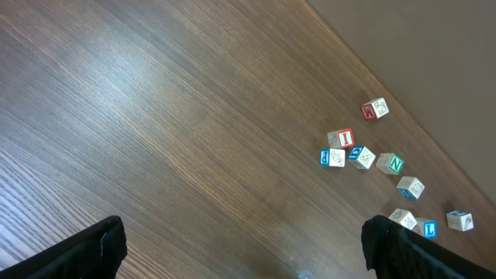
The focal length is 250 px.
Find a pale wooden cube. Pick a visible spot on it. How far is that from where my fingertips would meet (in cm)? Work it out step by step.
Where the fingertips would meet: at (246, 229), depth ≈ 9.5 cm
Pale wooden cube: at (460, 221), depth ≈ 49.7 cm
Ahead = object depth - fingertip depth = 49.7 - 9.5 = 40.2 cm
Right of the fingertips ≈ 42.3 cm
Down from the fingertips ≈ 12.8 cm
Straight-line distance = sqrt(ahead^2 + right^2 + down^2) = sqrt(40.2^2 + 42.3^2 + 12.8^2) = 59.7 cm
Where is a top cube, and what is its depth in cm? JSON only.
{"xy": [374, 108], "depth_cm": 45.9}
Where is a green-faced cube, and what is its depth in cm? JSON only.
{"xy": [390, 163], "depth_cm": 46.0}
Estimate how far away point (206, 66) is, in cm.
41.4
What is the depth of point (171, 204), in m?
0.382
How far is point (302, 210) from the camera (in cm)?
43.9
